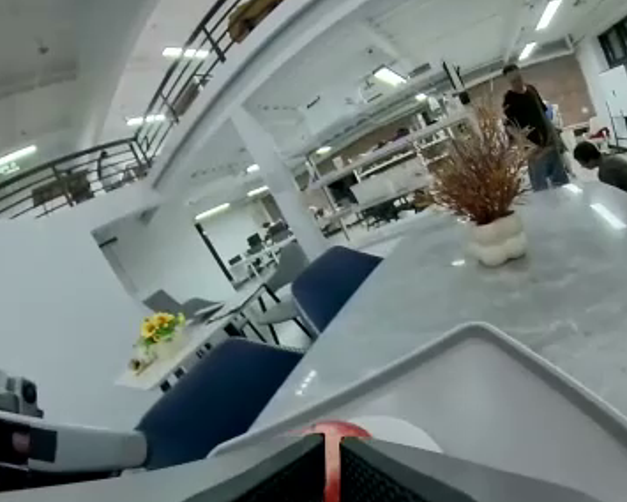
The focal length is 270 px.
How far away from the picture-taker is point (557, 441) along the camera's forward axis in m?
0.117

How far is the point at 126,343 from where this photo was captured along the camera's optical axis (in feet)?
7.129

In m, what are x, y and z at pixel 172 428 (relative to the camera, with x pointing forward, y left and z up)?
(0.345, 0.236, -0.274)

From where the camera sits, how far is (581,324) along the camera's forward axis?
0.678ft

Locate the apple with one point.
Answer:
[327,432]

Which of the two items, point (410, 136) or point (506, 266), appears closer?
point (506, 266)

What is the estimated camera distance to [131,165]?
4.454 m

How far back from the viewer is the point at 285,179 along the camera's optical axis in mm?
3054

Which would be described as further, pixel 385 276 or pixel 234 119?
pixel 234 119

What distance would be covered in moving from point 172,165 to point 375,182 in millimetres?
3119

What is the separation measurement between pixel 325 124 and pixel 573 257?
2.581 meters

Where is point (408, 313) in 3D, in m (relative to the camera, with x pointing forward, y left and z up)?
(0.419, -0.159, -0.101)

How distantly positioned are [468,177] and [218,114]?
3403mm

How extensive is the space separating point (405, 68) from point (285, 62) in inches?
92.65

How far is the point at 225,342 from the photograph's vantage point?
510 mm

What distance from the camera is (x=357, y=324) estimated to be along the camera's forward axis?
18.64 inches

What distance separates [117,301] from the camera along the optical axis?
228.7 cm

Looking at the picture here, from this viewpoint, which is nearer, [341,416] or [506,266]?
[341,416]
